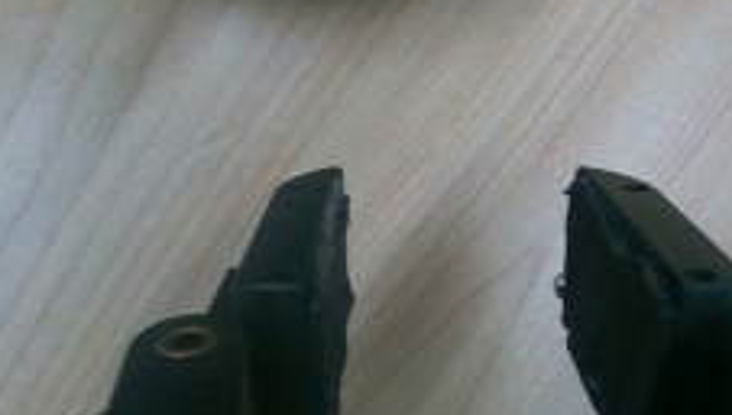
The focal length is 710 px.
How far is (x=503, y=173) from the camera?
5.58 inches

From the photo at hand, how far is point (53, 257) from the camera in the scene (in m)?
0.138

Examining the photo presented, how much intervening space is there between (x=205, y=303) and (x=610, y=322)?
79 millimetres

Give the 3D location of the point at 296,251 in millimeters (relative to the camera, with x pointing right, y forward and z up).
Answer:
(-8, 86, -5)

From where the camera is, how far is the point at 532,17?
14.5 cm

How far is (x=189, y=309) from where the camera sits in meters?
0.138

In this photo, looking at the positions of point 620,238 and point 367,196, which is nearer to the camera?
point 620,238

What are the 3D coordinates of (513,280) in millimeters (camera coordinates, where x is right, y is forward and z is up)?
(30, 140, -15)

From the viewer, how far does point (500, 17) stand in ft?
0.475

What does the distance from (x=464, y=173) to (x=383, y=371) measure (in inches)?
1.68

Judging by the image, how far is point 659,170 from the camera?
5.61 inches

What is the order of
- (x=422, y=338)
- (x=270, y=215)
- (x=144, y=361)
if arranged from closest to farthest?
1. (x=144, y=361)
2. (x=270, y=215)
3. (x=422, y=338)

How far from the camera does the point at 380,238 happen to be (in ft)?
0.460

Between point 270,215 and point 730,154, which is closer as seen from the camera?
point 270,215

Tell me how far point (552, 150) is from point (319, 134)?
4.7 centimetres

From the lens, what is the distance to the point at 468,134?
142 mm

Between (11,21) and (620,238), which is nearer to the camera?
(620,238)

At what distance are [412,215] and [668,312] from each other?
0.230 feet

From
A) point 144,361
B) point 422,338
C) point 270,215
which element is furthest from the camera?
point 422,338

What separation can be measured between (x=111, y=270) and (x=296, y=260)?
6.9 cm

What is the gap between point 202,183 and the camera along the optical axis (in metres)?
0.140

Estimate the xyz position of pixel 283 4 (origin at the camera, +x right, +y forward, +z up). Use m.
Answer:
(-0.016, 0.144, 0.040)

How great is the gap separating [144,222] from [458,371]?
0.223 feet
